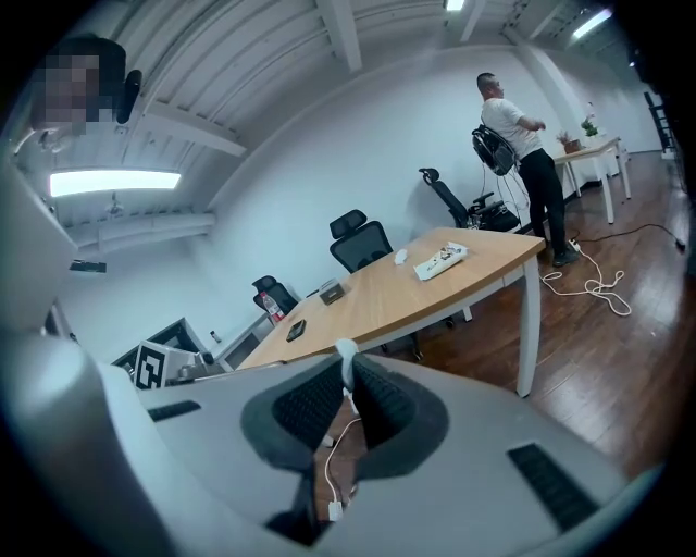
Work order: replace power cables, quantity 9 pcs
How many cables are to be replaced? 9 pcs
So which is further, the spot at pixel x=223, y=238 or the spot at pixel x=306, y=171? the spot at pixel x=223, y=238
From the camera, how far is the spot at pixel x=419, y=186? around 1.61 m
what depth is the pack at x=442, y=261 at around 0.45 m
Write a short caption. A fisheye gripper view of a wooden table in a workspace.
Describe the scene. A wide-angle view shows an office-like room with white walls, a dark wood floor and a light wooden table with a few items on it. Black chairs stand behind the table, and a man in a white top and dark trousers stands further back. Gripper jaws fill the bottom of the view.
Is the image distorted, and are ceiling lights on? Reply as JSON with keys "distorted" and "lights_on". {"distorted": true, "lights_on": true}
